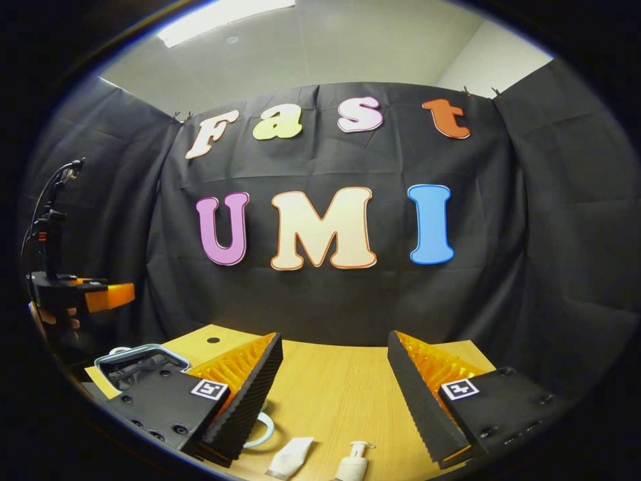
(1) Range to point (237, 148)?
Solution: 92.6 centimetres
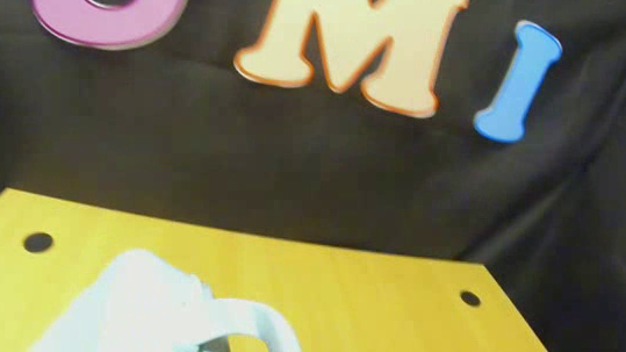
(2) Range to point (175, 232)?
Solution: 63.9 centimetres
